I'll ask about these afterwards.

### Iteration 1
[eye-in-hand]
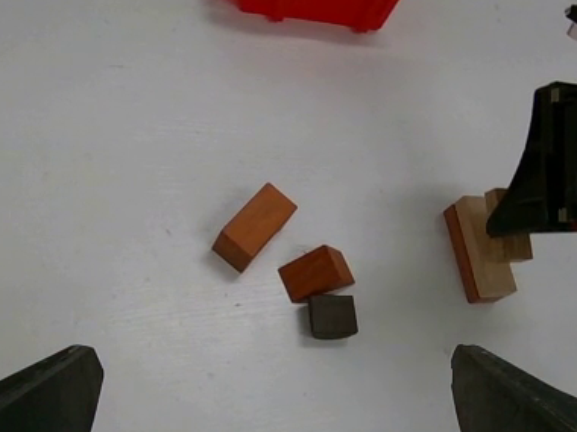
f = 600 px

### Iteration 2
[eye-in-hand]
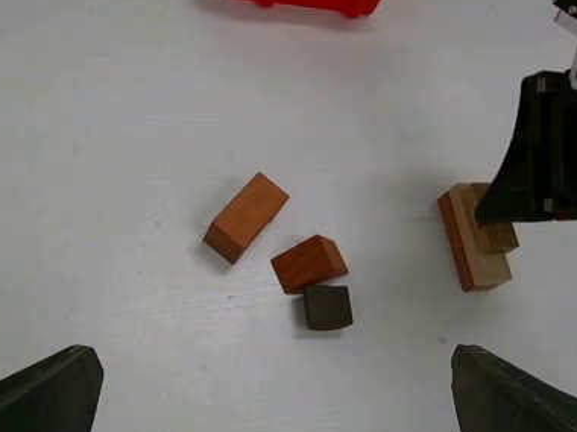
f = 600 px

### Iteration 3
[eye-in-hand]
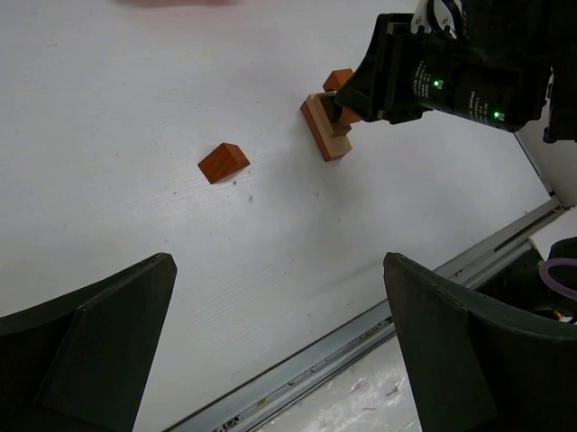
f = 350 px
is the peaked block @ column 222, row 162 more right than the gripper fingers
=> nope
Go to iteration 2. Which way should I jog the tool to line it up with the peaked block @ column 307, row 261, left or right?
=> right
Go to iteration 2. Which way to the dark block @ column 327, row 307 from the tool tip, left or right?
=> right
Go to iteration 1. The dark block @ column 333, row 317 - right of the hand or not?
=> yep
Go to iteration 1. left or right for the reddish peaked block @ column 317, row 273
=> right
